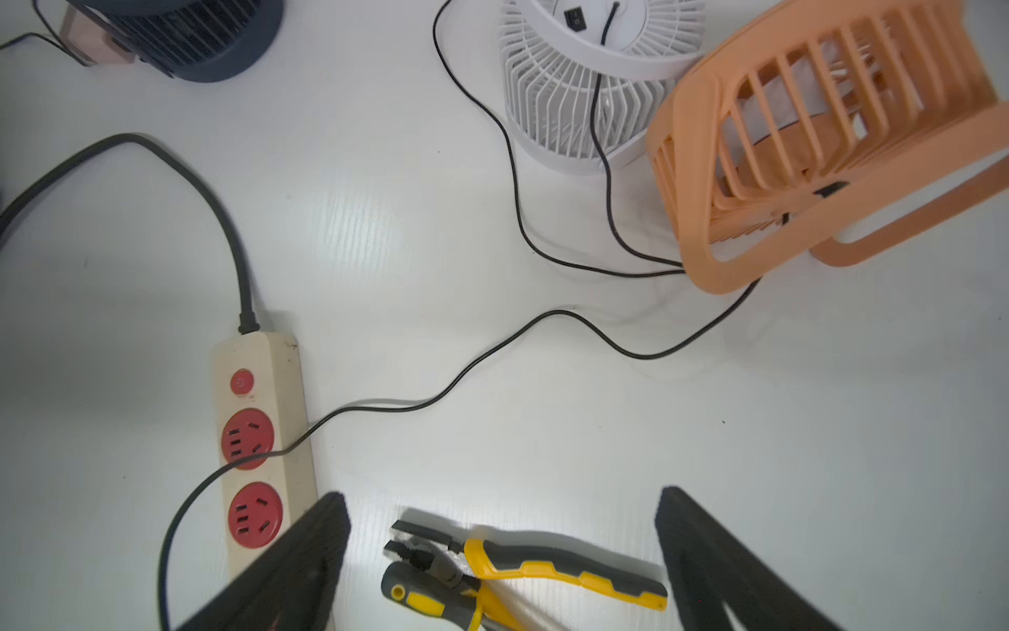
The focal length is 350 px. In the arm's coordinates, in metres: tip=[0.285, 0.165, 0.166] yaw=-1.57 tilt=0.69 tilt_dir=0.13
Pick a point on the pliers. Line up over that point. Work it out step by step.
Pliers: pixel (439, 570)
Going straight down, the gripper lands at: (524, 438)
Error right in the image: about -0.053 m
Error up in the image: about -0.073 m
Image right, in the arm's axes = (cos(yaw), sin(yaw)) = (cos(-1.57), sin(-1.57)) = (0.001, -1.000)
Image up, in the arm's axes = (-sin(yaw), cos(yaw)) = (1.000, 0.001)
Move = error right * image right + error up * image up = -0.053 * (0.001, -1.000) + (-0.073) * (1.000, 0.001) = (-0.073, 0.053) m
Goal = tip + move = (0.285, 0.165) + (-0.073, 0.053) = (0.212, 0.218) m
Distance to move = sqrt((-0.073)^2 + 0.053^2) = 0.090 m
Lined up to begin with (within 0.02 m)? 0.090 >= 0.02, so no
